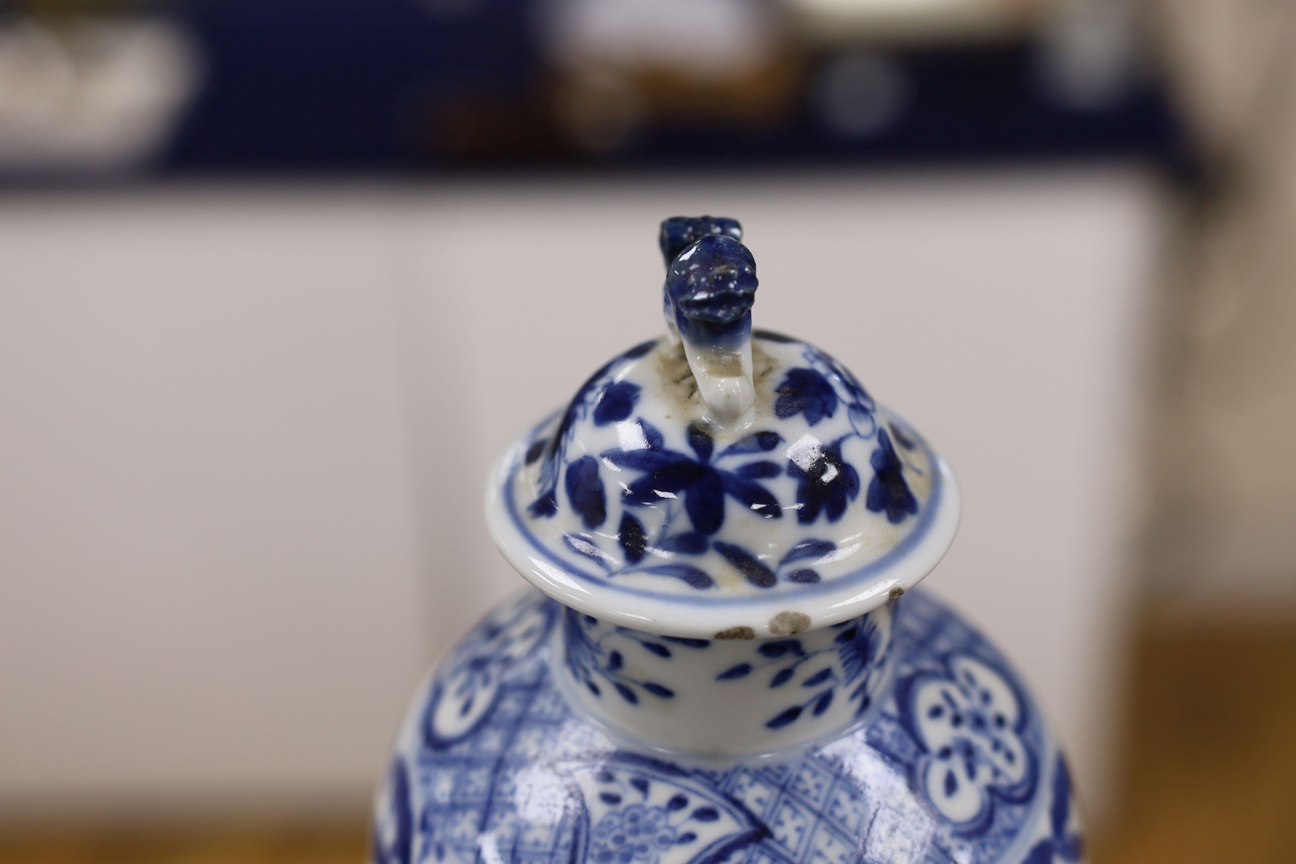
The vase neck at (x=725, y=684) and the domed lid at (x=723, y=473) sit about 4.9 cm from each other.
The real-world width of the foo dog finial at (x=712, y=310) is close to 1.7 cm.
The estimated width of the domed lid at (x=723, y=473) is 8.9 cm.
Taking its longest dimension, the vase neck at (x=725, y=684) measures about 6.9 cm.
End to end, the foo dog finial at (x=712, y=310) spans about 4.0 cm.
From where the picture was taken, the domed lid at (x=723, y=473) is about 37.7 cm away.
